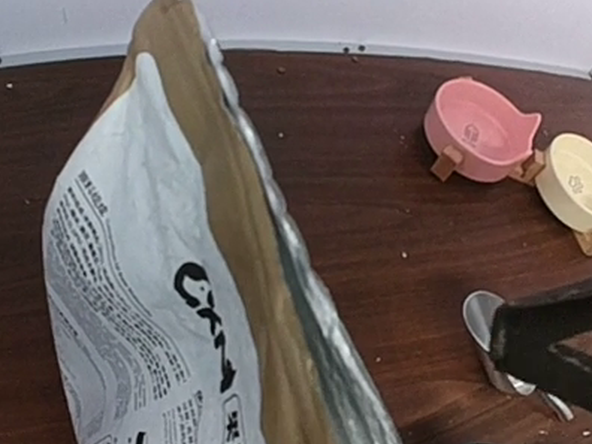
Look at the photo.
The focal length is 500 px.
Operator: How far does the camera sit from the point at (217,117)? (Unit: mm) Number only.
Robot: 134
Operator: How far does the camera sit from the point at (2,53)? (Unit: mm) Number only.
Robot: 515
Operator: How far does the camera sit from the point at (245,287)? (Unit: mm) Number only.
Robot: 127
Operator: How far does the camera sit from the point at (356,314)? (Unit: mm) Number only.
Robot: 442
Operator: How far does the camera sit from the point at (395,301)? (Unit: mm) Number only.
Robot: 458
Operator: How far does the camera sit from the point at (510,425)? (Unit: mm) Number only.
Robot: 417
